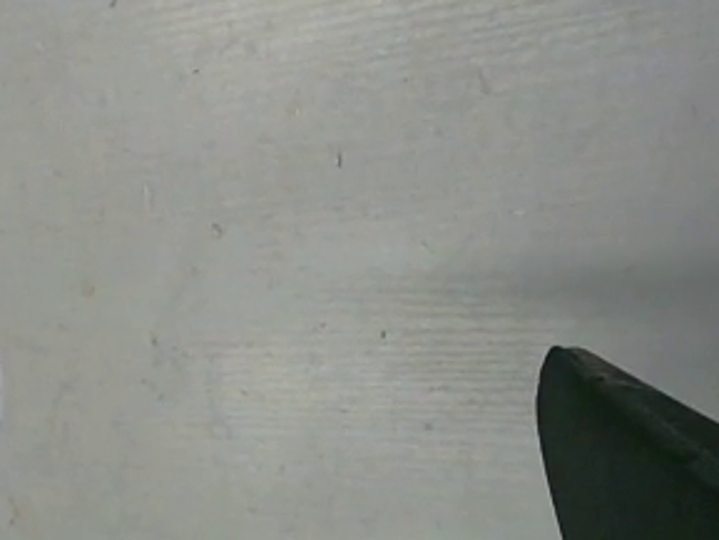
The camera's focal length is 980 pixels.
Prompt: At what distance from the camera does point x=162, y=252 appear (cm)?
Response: approximately 25.5 cm

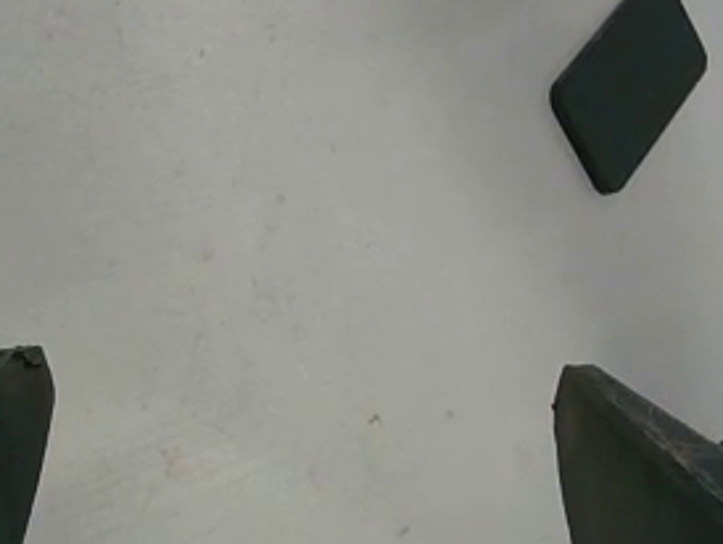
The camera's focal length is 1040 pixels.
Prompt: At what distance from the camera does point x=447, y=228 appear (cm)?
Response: approximately 48.2 cm

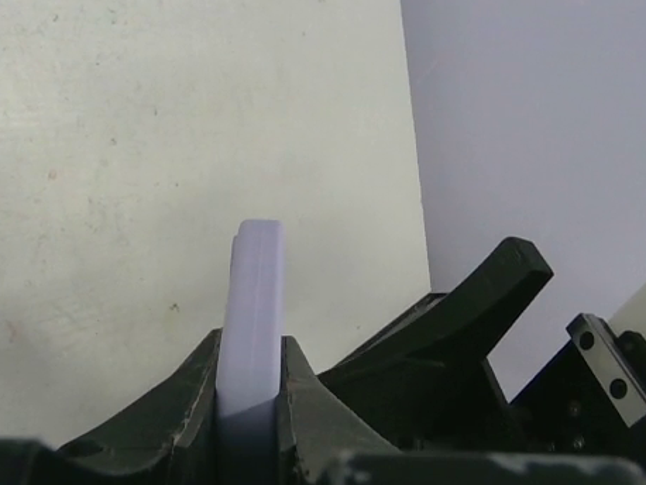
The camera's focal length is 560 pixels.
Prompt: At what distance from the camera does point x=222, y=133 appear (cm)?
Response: approximately 37.3 cm

